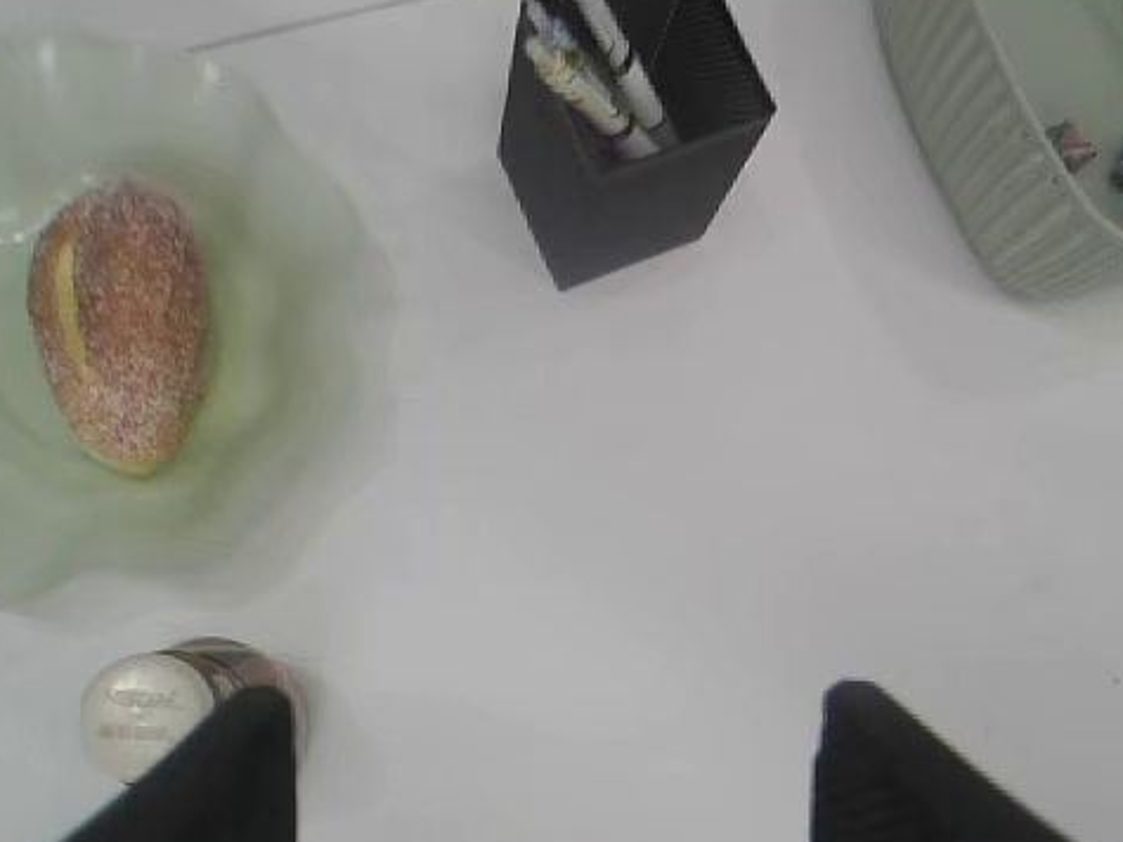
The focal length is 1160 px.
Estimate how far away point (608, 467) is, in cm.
49.5
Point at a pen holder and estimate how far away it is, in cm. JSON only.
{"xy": [606, 214], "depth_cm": 44.0}
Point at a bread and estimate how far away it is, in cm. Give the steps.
Pixel: (117, 268)
Edge pixels: (103, 187), (139, 473)
Apparent span = sqrt((139 - 103)^2 + (473 - 187)^2) = 288 px
Physical span ≈ 10.9 cm
Distance from the camera = focal length * physical span / apparent span = 1160 * 10.9 / 288 = 43.9 cm
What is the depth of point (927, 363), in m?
0.522
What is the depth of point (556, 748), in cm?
46.6
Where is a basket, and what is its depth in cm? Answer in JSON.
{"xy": [1119, 36], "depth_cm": 56.7}
